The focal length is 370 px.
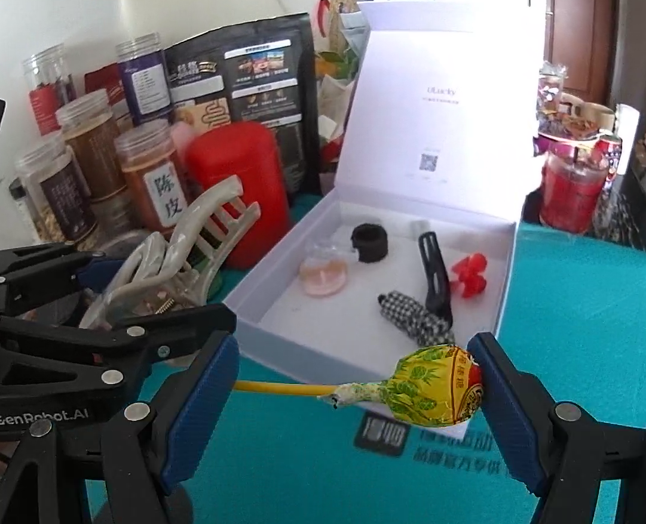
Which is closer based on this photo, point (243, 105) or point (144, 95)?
point (144, 95)

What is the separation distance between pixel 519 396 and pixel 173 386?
0.087m

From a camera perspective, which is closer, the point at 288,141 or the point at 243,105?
the point at 243,105

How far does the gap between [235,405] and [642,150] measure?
8.514 feet

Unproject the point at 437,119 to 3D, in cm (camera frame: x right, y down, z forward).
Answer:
(12.7, -15.9, 37.6)

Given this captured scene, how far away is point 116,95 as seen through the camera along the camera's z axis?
15.46 inches

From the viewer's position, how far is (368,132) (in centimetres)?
41.6

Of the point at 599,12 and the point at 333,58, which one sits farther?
the point at 599,12

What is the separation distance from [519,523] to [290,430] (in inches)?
7.41

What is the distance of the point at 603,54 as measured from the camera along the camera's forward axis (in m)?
2.371

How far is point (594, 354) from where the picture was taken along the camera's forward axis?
26.4cm

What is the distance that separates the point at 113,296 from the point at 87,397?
6.0 cm

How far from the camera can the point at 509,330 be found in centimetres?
31.0

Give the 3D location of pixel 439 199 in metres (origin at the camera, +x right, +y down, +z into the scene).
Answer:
(0.126, -0.067, 0.380)

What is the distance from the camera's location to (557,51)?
103.53 inches

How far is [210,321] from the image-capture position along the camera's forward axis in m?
0.148

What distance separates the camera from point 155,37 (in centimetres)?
32.6
